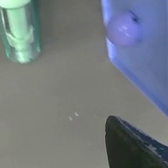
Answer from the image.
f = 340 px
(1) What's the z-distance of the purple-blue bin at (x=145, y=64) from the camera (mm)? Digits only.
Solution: 184
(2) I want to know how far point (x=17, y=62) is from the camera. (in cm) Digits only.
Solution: 20.7
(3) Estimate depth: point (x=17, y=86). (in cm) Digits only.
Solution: 22.0
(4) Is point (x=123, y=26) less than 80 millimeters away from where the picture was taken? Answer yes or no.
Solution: no
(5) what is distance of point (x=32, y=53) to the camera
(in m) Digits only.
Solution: 0.207
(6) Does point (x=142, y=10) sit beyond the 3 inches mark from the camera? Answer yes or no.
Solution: yes
